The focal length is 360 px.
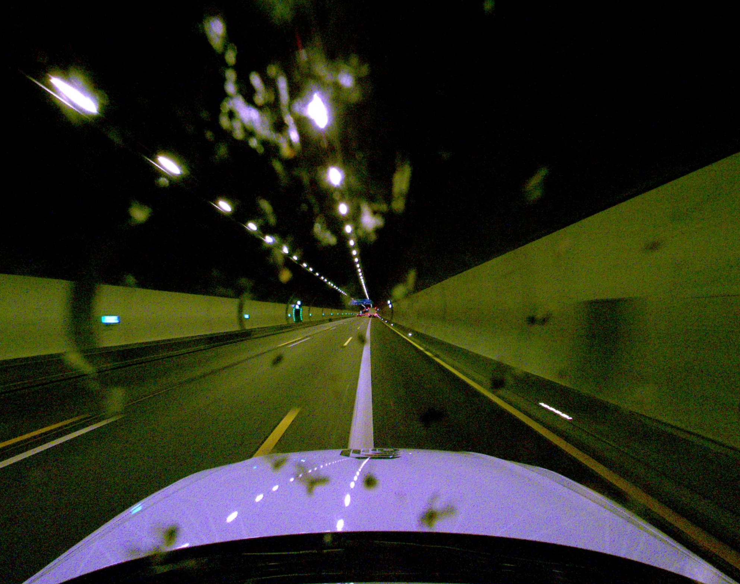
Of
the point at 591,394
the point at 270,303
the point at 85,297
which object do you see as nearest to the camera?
the point at 591,394

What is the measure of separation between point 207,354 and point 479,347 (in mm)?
10060

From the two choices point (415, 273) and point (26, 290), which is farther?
point (415, 273)

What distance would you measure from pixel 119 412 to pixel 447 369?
23.9 feet

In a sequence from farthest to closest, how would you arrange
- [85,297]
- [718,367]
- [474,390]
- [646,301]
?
[85,297] → [474,390] → [646,301] → [718,367]

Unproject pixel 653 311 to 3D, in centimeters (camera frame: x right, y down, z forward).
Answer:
(389, 27, 504)

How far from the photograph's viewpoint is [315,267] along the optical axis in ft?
162

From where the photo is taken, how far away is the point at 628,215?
540cm

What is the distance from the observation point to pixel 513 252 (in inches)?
374

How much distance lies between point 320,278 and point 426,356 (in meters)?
47.2

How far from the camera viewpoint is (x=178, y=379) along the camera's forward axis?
826cm

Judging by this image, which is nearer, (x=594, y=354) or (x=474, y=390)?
(x=594, y=354)

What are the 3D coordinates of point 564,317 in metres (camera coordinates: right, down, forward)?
(3.89, 0.51, 7.29)

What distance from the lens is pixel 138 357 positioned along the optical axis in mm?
11375

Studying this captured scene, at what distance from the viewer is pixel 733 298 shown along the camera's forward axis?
13.0 ft

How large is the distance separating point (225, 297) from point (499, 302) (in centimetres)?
2646

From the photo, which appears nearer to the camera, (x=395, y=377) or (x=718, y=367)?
(x=718, y=367)

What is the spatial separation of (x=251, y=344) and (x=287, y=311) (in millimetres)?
38550

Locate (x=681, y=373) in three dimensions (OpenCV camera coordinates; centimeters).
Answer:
(381, 99, 446)

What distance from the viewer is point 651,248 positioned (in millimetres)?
5080

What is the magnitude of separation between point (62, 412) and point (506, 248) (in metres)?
9.96

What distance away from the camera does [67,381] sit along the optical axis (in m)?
8.20

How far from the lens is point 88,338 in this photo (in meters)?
16.2
